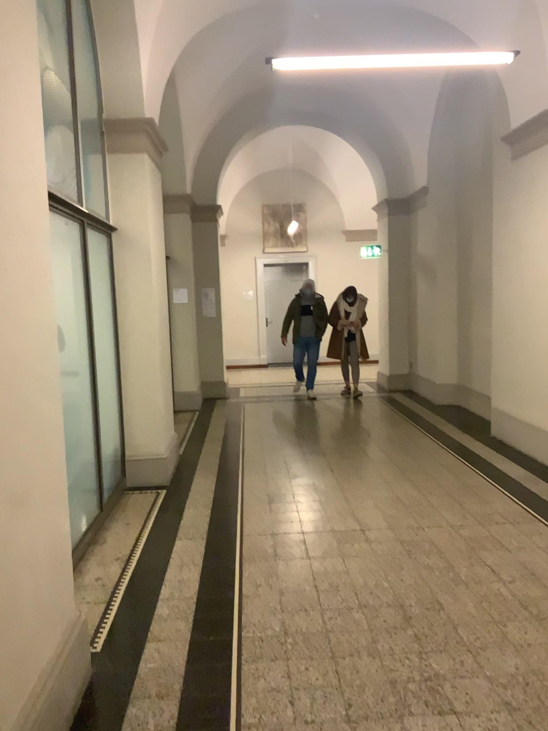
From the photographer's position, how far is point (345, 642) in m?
2.76

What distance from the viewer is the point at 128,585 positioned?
3367mm

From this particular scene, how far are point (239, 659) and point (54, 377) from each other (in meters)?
1.49

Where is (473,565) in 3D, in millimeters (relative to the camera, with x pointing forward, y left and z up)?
(3465, -1144, -1183)

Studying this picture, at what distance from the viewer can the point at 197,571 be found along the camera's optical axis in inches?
138

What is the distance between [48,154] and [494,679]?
3.68 meters

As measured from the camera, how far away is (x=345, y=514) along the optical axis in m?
4.31

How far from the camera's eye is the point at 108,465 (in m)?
4.86

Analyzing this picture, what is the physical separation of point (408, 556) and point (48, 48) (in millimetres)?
3679

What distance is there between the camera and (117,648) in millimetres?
2754

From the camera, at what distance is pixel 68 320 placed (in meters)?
3.80

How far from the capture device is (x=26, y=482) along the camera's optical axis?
201 centimetres

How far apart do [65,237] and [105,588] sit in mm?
2092

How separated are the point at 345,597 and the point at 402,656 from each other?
56cm

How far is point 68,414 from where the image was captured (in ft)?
12.6

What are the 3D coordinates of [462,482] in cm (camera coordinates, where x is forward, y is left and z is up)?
(486, -151, -100)

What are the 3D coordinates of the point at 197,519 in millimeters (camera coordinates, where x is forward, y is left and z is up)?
(4297, 536, -1145)
